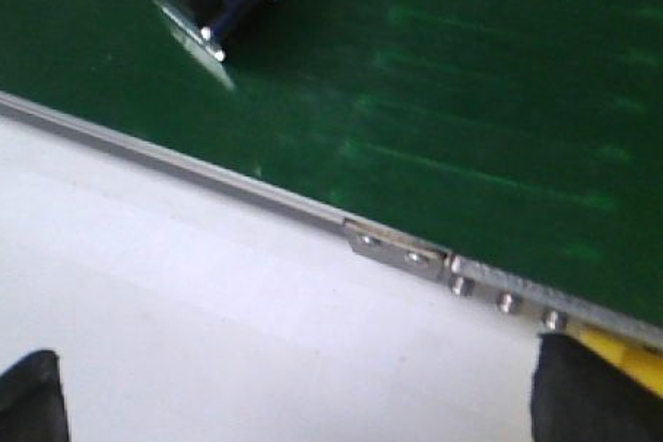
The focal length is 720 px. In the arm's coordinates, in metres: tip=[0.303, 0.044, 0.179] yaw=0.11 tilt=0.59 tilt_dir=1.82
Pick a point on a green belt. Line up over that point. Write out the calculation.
Green belt: at (488, 57)
Spot straight below the gripper: (351, 380)
Offset right in the image ≈ 0.049 m
Offset up in the image ≈ 0.097 m
Image right, in the arm's axes = (cos(yaw), sin(yaw)) = (cos(0.11), sin(0.11)) = (0.994, 0.110)
Image up, in the arm's axes = (-sin(yaw), cos(yaw)) = (-0.110, 0.994)
Move = offset right × image right + offset up × image up = 0.049 × (0.994, 0.110) + 0.097 × (-0.110, 0.994) = (0.038, 0.102) m
Goal = tip + move = (0.303, 0.044) + (0.038, 0.102) = (0.341, 0.146) m
Length of the move = √(0.038² + 0.102²) = 0.109 m
Lined up before the move (within 0.02 m)? 0.109 ≥ 0.02, so no
